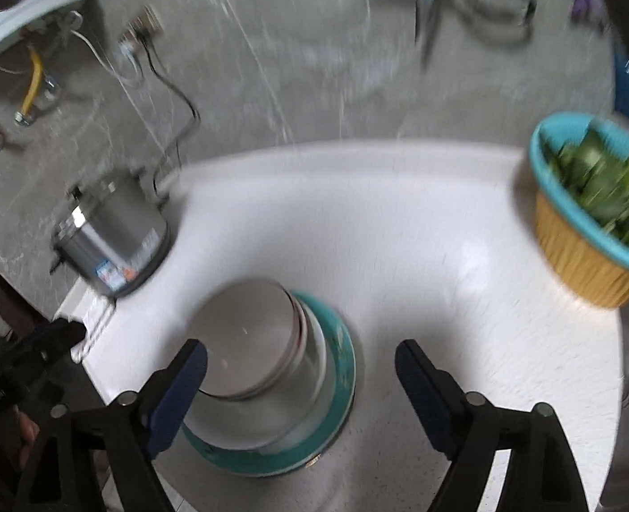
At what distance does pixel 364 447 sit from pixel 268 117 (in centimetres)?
73.0

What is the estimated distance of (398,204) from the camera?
0.523 meters

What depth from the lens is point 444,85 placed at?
1.390 feet

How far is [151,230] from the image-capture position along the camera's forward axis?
606mm

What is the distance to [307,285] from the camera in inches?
18.14

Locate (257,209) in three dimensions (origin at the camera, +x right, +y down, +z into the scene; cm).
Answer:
(-14.1, -11.5, 67.0)

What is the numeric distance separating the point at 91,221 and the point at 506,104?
916 mm

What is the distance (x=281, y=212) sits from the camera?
24.68 inches

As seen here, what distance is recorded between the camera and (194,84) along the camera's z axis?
0.635 metres

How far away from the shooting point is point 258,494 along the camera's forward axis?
9.81 inches

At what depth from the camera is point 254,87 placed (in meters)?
0.593

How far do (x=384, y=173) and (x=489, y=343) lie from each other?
1.441ft

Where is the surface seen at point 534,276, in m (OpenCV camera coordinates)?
(0.345, 0.027, 0.330)

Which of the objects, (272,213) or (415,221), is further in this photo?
(272,213)

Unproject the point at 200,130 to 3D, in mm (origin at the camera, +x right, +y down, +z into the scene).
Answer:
(-364, -412, 781)

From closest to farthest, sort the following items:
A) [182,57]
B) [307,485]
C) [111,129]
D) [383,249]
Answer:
[307,485] < [383,249] < [182,57] < [111,129]

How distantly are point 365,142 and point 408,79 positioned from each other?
0.194m

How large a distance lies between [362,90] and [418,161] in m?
0.198

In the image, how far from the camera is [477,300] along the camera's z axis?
34.4cm

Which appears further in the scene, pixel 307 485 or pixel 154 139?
pixel 154 139

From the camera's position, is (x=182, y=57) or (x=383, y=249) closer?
(x=383, y=249)

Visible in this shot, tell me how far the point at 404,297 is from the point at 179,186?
0.963 m

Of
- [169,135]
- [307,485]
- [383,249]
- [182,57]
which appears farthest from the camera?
[169,135]
